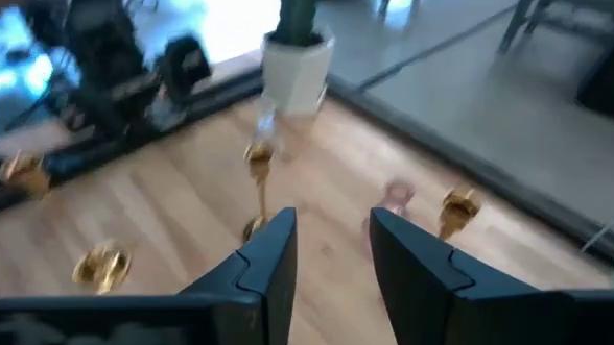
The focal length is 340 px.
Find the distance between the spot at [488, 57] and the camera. 2.69 m.
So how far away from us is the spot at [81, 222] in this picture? 0.49 m.
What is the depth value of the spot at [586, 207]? 1.67 m.
